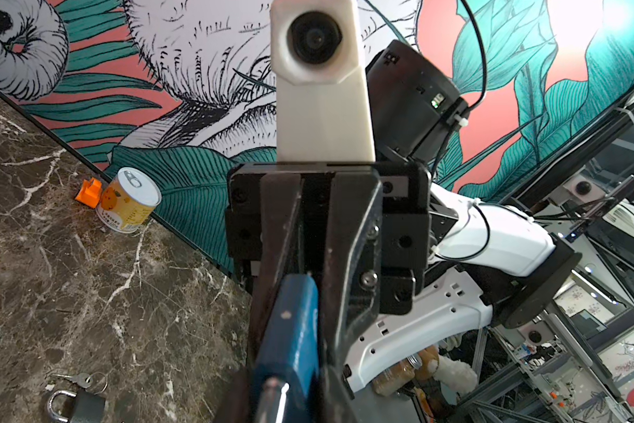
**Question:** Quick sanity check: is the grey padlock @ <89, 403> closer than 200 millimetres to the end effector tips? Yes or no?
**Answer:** no

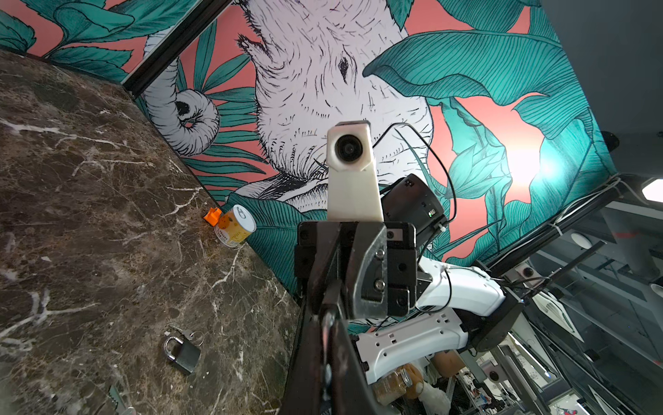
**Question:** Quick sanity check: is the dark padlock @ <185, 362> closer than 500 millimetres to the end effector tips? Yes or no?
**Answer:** yes

